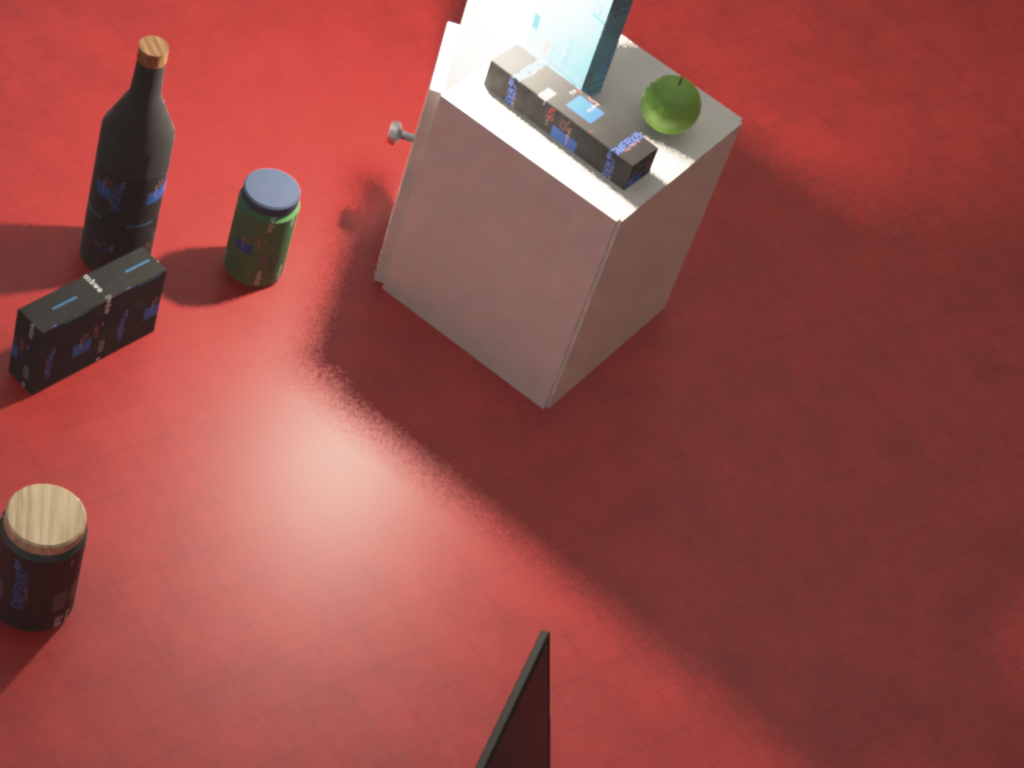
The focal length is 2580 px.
the box seen at (570, 116) ↔ the jar seen at (40, 556) distance (m): 0.70
the jar seen at (40, 556) range from camera (m): 2.34
the box seen at (570, 116)-the surface at (637, 10) closer to camera: box seen at (570, 116)
estimated depth of the surface at (217, 239) (m): 2.82
distance from the surface at (19, 580) to the surface at (217, 239) (m): 0.58
the surface at (19, 580) z distance from camera (m): 2.37
the surface at (765, 136) camera range (m): 3.16
true distance the surface at (521, 278) to the surface at (301, 542) (m): 0.37
